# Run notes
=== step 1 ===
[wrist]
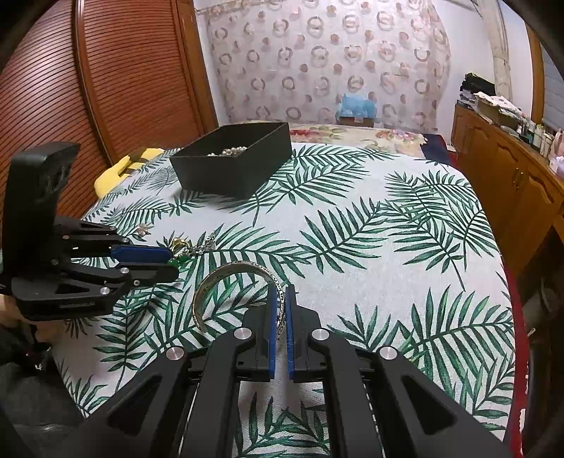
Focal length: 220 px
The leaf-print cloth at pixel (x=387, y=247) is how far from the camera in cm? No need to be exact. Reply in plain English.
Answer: Around 17 centimetres.
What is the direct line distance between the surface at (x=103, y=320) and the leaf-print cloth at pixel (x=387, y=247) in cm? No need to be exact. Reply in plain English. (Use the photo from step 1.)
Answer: ~28 centimetres
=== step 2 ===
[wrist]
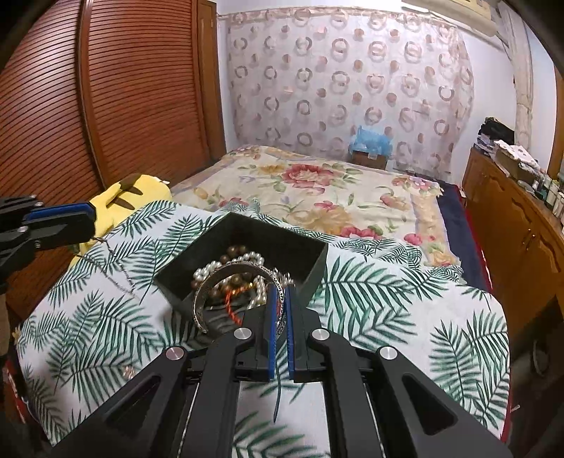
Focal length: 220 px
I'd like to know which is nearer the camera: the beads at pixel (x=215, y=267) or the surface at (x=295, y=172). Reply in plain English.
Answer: The beads at pixel (x=215, y=267) sits closer.
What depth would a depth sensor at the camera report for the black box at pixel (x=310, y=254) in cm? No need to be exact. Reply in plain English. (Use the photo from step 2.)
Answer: Roughly 22 centimetres from the viewpoint.
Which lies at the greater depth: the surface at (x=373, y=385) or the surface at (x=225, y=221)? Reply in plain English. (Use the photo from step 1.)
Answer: That would be the surface at (x=225, y=221).
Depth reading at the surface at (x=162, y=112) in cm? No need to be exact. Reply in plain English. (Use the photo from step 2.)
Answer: Approximately 84 centimetres.
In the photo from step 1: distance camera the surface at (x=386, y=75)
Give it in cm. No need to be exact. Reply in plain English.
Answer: That's 135 centimetres.
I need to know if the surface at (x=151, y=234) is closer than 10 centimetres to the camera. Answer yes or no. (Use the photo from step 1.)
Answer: No
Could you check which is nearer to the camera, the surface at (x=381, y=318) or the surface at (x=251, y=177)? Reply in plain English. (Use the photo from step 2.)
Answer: The surface at (x=381, y=318) is closer to the camera.
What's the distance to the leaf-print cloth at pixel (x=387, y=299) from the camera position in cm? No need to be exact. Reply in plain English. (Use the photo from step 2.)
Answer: That's 22 centimetres.
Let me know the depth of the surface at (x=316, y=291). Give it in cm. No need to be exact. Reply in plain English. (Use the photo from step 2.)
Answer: I'd say 23 centimetres.
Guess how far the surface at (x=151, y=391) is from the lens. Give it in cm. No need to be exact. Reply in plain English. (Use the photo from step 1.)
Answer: Close to 5 centimetres.
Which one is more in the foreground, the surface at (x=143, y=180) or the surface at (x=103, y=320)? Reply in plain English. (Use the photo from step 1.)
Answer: Closer: the surface at (x=103, y=320)
